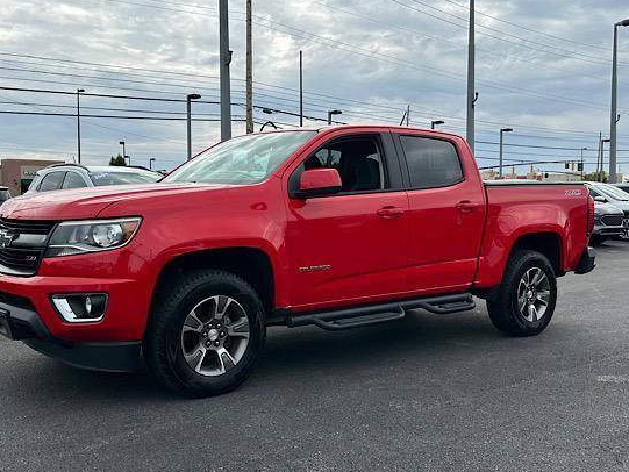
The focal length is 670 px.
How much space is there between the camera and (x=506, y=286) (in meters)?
6.26

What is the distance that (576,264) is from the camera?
6.90 metres

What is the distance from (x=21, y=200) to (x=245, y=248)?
1583 millimetres

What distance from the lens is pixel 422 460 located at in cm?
345

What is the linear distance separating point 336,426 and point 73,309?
67.7 inches

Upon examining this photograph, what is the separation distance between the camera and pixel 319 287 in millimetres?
4897

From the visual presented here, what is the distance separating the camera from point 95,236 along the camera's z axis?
4.05m

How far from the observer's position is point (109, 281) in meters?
4.00

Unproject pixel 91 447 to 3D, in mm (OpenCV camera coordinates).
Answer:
(-1214, 1147, 3603)

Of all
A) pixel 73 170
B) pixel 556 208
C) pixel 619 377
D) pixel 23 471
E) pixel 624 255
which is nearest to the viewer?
pixel 23 471

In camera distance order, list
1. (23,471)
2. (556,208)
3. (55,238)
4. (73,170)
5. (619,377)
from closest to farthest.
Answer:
(23,471) < (55,238) < (619,377) < (556,208) < (73,170)

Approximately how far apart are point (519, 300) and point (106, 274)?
13.1 ft

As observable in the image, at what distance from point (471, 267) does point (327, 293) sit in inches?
63.2

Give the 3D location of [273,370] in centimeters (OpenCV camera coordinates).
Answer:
(-32, 104, 517)

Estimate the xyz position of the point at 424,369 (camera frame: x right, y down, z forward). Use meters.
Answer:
(0.86, 1.04, 5.24)

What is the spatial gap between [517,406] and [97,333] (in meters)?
2.69

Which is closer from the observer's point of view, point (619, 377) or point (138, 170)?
point (619, 377)

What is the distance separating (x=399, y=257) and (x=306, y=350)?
123 cm

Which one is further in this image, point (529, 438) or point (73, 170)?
point (73, 170)

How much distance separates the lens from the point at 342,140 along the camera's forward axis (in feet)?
17.4

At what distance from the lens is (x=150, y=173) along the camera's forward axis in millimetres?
10843

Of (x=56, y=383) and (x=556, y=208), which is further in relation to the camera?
(x=556, y=208)

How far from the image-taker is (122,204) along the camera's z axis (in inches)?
162
